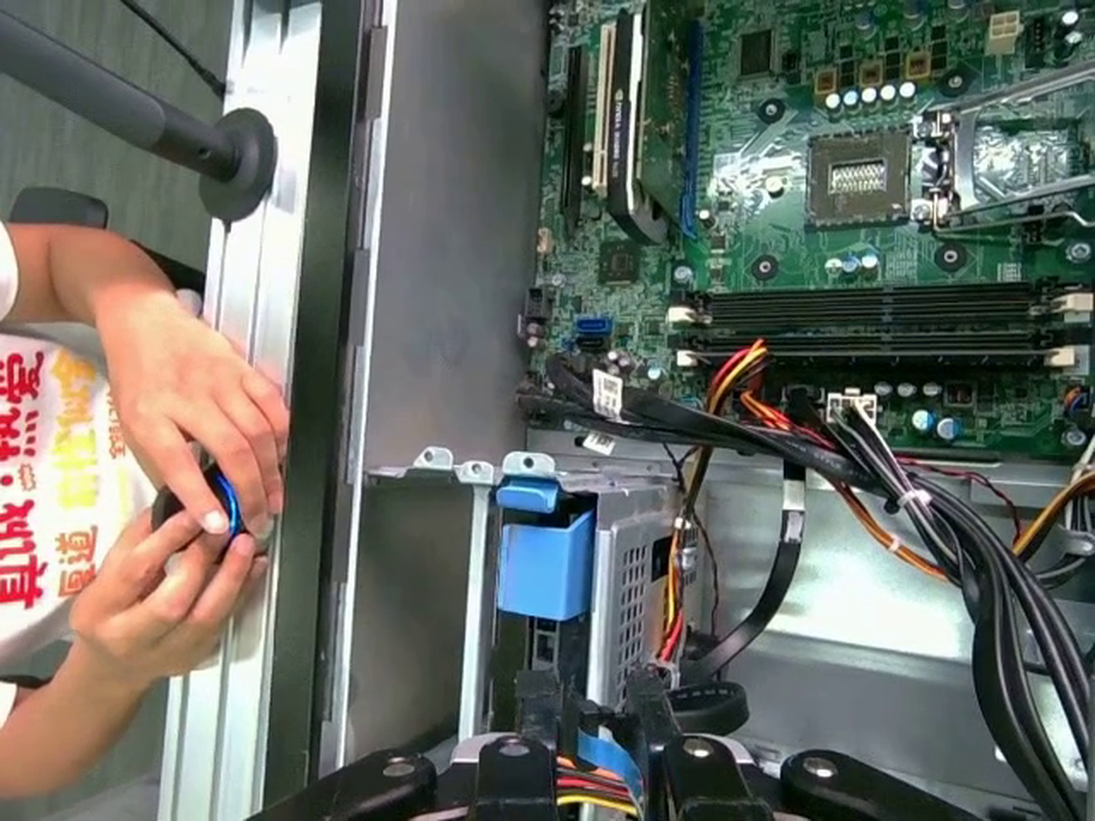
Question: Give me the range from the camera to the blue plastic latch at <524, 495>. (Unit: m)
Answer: 0.200

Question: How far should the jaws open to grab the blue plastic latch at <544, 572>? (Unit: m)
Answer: 0.027

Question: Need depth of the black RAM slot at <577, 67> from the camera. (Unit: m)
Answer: 0.355

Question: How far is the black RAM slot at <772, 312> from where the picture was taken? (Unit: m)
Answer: 0.306

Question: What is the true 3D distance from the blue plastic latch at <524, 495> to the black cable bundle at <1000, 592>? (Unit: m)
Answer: 0.144

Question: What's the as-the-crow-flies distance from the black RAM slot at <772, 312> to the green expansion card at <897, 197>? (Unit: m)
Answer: 0.070

